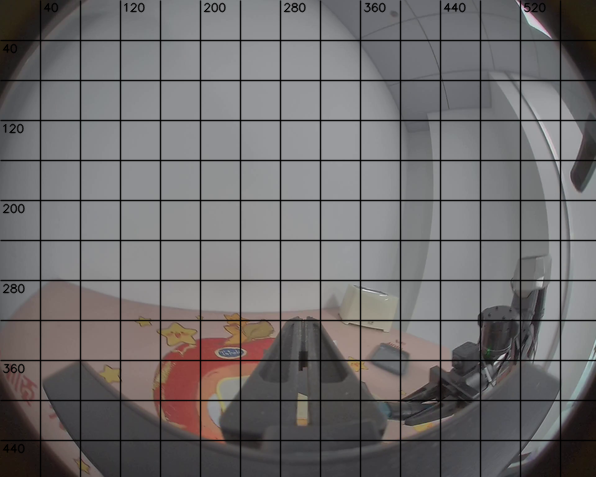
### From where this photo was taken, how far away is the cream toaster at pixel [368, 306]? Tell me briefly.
599 mm.

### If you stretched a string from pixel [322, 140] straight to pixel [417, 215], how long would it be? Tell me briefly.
1236 mm or so.

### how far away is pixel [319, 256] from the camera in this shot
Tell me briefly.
672 mm, roughly.

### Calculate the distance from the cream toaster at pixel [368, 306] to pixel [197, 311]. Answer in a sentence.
My estimate is 611 mm.

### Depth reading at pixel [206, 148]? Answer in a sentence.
I'd say 357 mm.

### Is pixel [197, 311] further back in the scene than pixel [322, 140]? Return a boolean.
False

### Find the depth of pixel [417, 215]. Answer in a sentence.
That's 1296 mm.

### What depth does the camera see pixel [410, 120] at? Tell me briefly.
Depth: 1408 mm.

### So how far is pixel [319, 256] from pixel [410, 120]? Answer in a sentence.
It's about 2084 mm.

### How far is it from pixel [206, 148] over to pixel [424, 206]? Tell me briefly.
Looks like 1707 mm.

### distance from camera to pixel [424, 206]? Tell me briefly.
1269 mm from the camera.

